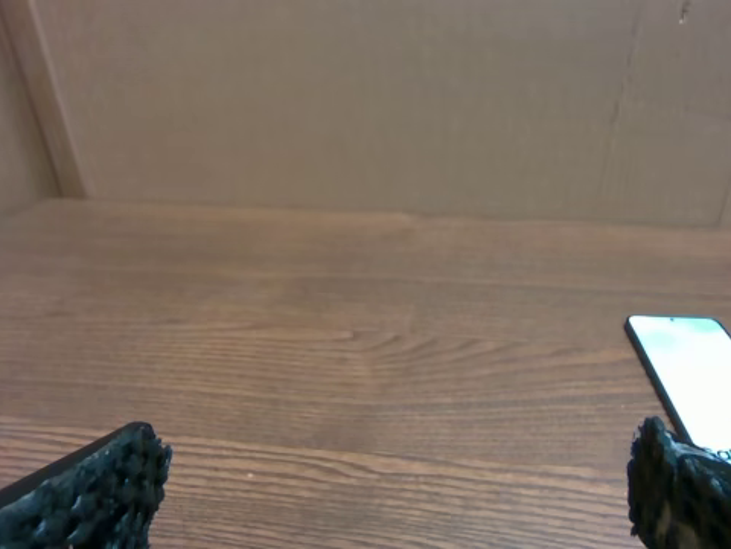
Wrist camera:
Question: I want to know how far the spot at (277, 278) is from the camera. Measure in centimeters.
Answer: 50.0 cm, roughly.

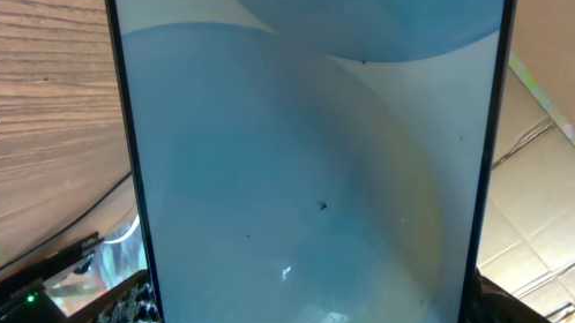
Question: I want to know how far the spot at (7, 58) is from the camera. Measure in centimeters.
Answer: 18.9 cm, roughly.

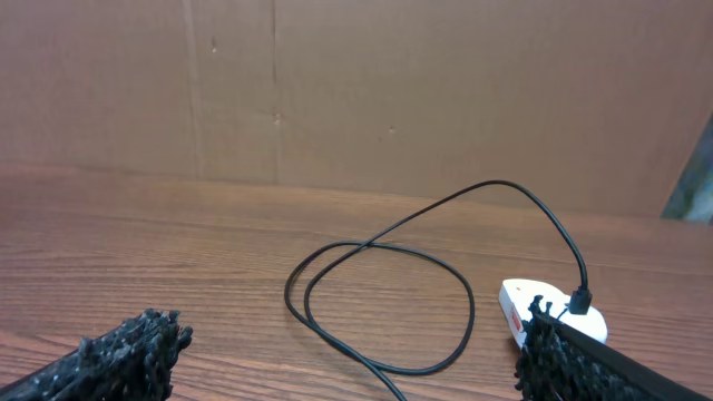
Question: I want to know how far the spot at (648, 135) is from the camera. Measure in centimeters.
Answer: 56.3 cm, roughly.

